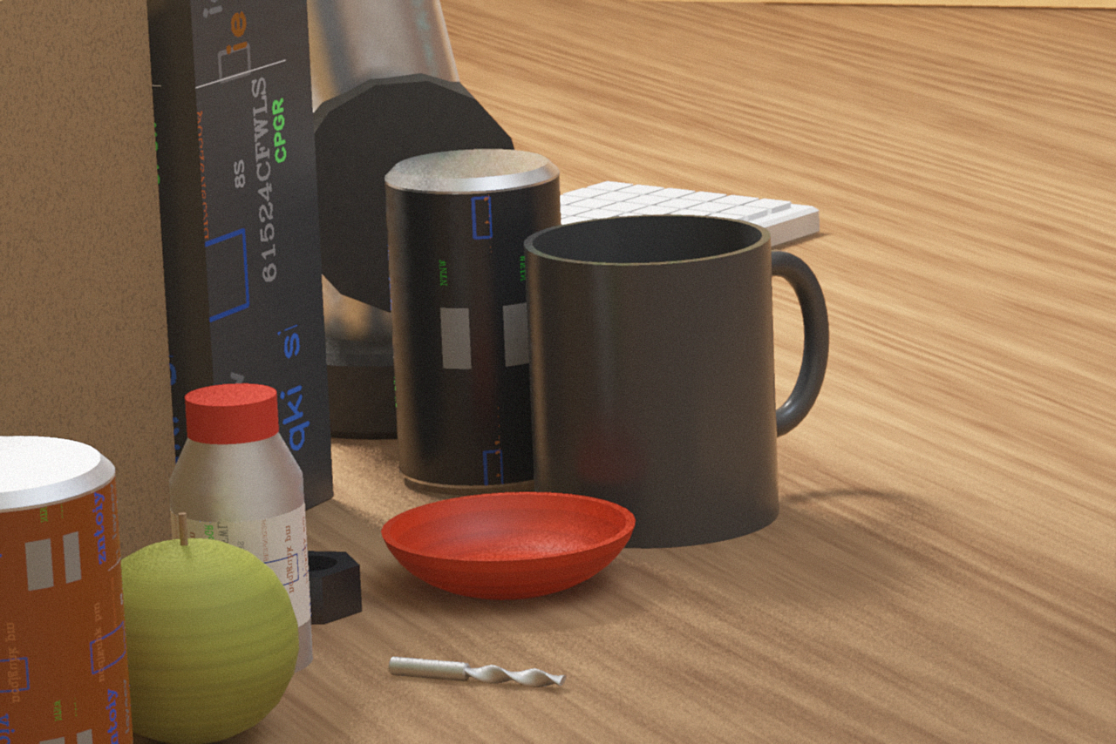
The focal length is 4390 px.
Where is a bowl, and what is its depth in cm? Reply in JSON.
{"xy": [508, 542], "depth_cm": 156.6}
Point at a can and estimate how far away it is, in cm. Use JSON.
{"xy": [465, 314], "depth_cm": 163.5}
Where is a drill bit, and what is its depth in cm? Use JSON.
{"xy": [467, 672], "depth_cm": 142.6}
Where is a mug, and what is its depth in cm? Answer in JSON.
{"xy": [665, 369], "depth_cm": 155.9}
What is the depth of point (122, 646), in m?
1.30
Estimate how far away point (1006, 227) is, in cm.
209.5
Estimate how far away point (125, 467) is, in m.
1.55
